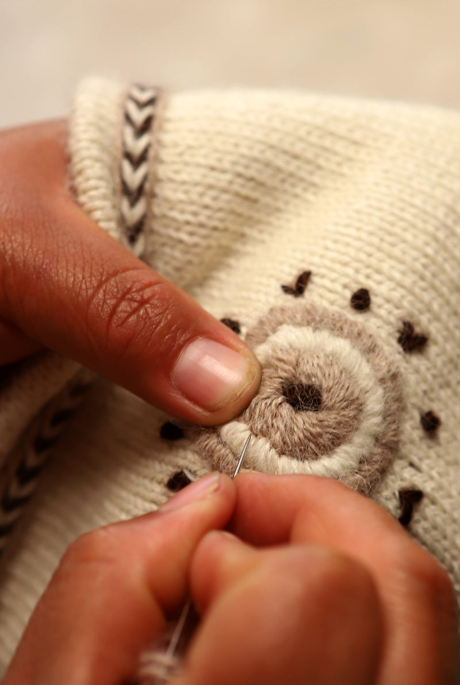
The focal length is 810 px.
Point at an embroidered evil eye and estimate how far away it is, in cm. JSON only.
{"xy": [315, 401], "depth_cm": 17.0}
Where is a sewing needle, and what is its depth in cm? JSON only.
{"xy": [188, 600], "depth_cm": 14.2}
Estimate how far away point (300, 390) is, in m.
0.170
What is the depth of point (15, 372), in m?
0.209
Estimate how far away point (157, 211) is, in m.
0.202
